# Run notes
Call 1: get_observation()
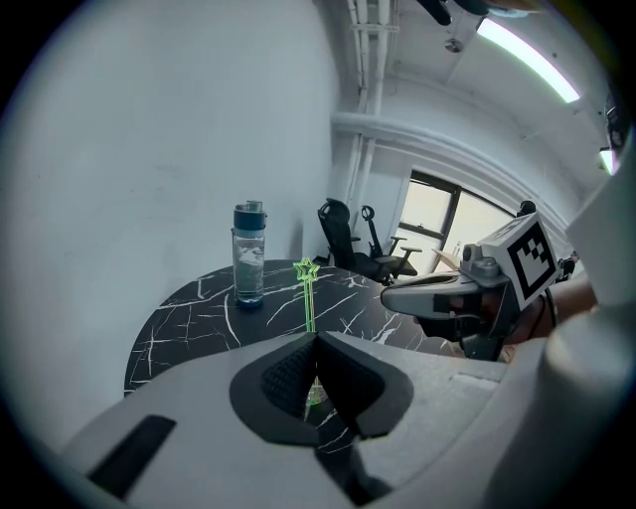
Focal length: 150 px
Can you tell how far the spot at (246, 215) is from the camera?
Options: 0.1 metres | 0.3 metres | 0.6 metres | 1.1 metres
0.3 metres
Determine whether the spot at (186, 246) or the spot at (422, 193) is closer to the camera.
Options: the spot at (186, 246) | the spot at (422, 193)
the spot at (186, 246)
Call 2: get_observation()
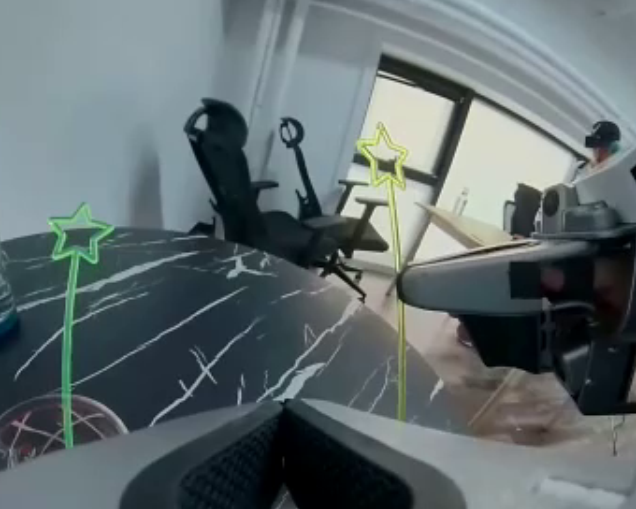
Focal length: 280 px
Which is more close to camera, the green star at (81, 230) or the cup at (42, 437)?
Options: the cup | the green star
the cup
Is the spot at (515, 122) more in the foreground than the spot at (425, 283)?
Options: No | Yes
No
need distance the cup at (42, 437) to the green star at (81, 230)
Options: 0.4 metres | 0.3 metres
0.4 metres
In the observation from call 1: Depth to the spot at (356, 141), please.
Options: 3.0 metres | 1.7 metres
1.7 metres
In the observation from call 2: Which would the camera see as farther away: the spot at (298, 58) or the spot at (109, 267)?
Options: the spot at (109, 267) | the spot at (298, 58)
the spot at (298, 58)
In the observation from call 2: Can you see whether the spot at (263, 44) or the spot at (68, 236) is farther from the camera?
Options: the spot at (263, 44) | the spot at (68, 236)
the spot at (263, 44)
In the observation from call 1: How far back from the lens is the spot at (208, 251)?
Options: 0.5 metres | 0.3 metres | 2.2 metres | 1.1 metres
0.5 metres
